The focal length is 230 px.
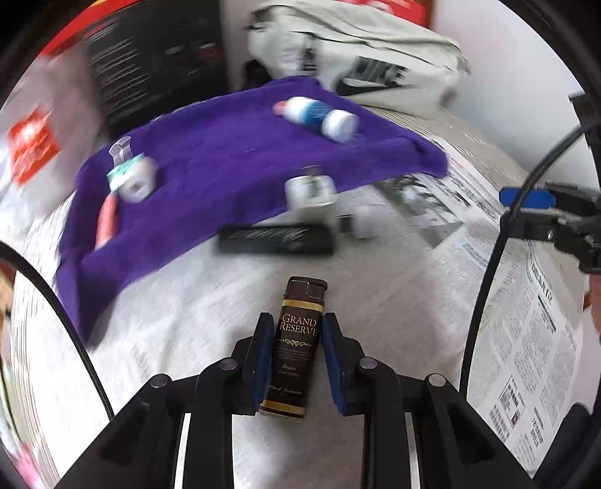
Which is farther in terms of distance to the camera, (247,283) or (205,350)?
(247,283)

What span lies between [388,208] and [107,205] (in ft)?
0.848

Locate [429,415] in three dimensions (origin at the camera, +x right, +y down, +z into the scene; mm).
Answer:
(43, 50, 53)

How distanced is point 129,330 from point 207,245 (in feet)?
0.275

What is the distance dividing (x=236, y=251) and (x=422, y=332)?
0.423ft

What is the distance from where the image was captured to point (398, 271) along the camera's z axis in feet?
0.479

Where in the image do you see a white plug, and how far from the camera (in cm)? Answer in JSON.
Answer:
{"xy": [309, 191], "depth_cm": 14.5}

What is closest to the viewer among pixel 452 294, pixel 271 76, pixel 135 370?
pixel 135 370

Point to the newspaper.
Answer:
[525,338]

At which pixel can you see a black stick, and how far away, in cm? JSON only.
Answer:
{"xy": [276, 239], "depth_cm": 14.6}

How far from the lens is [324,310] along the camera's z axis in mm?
125

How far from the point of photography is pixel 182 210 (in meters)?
0.127

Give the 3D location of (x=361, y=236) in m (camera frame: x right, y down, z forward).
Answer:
(0.046, -0.017, 0.157)

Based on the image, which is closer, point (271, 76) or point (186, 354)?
point (186, 354)

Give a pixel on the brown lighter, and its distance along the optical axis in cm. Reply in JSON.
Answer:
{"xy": [297, 348], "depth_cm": 11.1}

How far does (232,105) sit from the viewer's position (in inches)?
9.77

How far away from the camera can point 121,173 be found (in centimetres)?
17.6

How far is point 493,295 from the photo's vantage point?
12.7 cm

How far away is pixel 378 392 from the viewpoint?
0.061 meters

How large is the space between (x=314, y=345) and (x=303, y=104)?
0.782 ft

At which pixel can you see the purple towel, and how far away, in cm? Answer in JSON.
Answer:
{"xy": [225, 165], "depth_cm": 19.9}

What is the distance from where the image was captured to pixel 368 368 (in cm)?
7.3
